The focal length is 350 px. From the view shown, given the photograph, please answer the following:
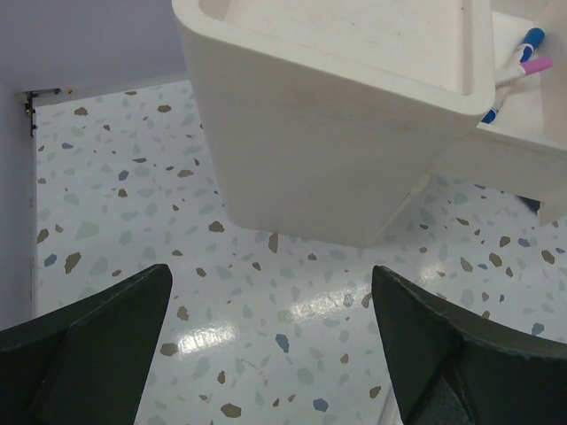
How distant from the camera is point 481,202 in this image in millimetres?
463

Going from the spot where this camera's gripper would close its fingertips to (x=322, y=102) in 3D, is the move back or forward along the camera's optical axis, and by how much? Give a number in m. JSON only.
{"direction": "forward", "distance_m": 0.061}

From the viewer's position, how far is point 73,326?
81mm

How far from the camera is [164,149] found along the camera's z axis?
0.47 m

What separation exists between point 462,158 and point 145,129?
1.331 feet

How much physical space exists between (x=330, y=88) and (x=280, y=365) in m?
0.29

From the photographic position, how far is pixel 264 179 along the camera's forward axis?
0.31 metres

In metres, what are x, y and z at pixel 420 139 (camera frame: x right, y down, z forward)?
(0.085, -0.049, 0.223)

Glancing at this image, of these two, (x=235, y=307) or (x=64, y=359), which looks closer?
(x=64, y=359)

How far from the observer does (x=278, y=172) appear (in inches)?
11.60

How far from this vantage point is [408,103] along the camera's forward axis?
19.6 cm

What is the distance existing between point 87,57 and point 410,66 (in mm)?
469

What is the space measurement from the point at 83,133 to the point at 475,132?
18.89 inches

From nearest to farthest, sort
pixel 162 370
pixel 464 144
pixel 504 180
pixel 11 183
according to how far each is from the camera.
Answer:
pixel 464 144
pixel 504 180
pixel 162 370
pixel 11 183

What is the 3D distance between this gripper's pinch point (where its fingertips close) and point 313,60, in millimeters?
118

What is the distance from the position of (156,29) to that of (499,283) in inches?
22.15

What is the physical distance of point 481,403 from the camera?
6.6 centimetres

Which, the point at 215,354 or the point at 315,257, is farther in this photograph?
the point at 315,257

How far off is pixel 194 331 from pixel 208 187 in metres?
0.18

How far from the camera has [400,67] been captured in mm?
223

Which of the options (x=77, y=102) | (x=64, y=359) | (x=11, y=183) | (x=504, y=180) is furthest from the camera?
(x=77, y=102)

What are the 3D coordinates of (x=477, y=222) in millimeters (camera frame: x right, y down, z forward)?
(248, 10, 450)

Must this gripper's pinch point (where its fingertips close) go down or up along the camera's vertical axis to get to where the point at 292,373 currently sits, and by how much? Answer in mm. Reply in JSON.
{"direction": "down", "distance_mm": 145}

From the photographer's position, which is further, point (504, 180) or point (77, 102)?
point (77, 102)

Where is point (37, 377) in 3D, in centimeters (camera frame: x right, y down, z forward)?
(-5.1, 3.3, 6.9)

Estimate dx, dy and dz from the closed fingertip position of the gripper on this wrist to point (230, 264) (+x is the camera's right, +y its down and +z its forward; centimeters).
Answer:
(-6.1, 3.4, 26.4)

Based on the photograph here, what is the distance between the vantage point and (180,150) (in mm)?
470
